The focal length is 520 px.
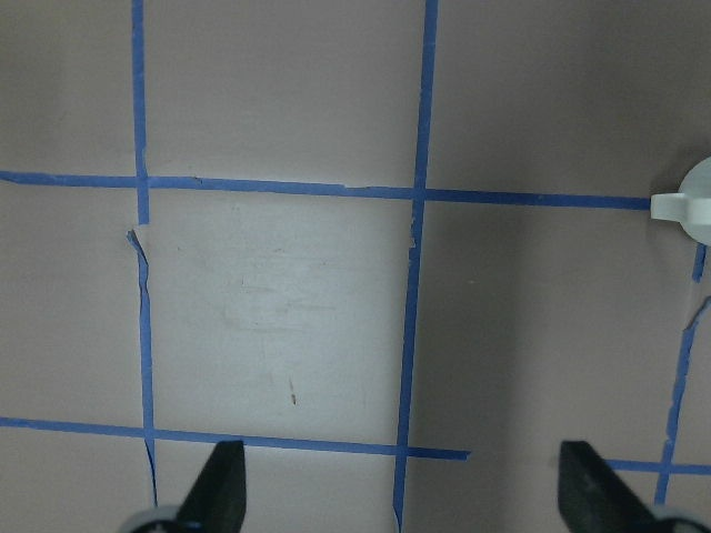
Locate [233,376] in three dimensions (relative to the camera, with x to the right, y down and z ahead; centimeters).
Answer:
(-11.5, 10.1, 47.8)

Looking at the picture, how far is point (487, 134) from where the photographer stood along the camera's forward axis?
0.426 meters

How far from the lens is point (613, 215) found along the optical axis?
43.3 cm

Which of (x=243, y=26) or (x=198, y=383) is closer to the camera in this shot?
(x=243, y=26)

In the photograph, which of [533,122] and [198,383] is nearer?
[533,122]

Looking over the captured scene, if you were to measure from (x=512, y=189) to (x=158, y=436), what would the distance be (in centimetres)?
39.9

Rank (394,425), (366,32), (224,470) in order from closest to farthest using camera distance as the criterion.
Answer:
(224,470)
(366,32)
(394,425)

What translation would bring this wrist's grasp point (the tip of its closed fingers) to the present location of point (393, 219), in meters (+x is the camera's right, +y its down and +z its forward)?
(0.018, -0.100, 0.283)

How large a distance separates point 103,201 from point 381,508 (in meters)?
0.382

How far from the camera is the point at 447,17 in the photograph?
0.411 meters

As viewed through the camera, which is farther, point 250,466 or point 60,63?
point 250,466

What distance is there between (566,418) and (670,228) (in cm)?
18.9

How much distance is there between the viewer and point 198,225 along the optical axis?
0.453 meters

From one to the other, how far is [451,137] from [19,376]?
457mm

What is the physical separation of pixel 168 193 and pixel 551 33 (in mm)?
344

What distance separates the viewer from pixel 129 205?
1.487 feet

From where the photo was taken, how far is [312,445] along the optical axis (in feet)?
1.596

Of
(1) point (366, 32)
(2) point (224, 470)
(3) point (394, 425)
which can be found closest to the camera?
(2) point (224, 470)

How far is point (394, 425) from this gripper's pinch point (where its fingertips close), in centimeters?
33.0

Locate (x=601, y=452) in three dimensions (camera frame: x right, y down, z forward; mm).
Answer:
(223, 169, 472)

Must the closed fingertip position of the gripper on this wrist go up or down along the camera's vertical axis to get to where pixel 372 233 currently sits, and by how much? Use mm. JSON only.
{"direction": "up", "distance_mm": 88}

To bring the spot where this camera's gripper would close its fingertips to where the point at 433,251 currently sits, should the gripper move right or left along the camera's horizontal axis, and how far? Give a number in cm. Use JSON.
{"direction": "right", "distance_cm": 5.3}

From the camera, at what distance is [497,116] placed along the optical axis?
42.3cm

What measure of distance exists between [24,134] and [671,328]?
23.13 inches

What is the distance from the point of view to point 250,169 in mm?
442

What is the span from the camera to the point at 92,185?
452 mm

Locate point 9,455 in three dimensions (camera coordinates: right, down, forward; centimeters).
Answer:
(-34.4, 18.5, 50.5)
